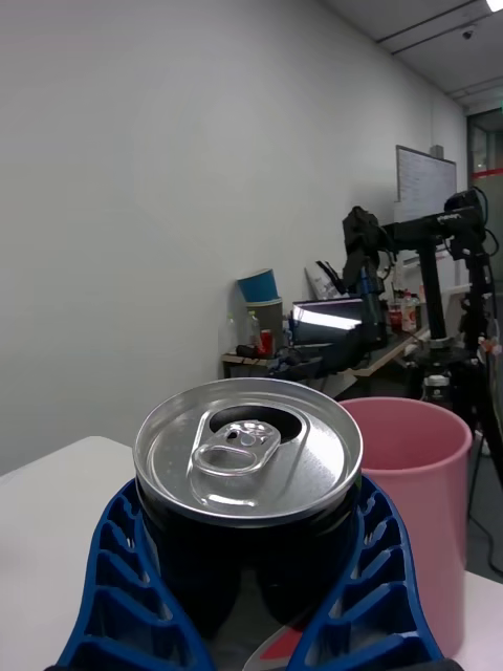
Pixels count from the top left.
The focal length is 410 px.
[INFO] distance from camera to the pink bin near 419,503: 35 cm
[INFO] point 414,66 depth value: 405 cm
[INFO] less depth (point 460,628 vs point 151,321): point 460,628
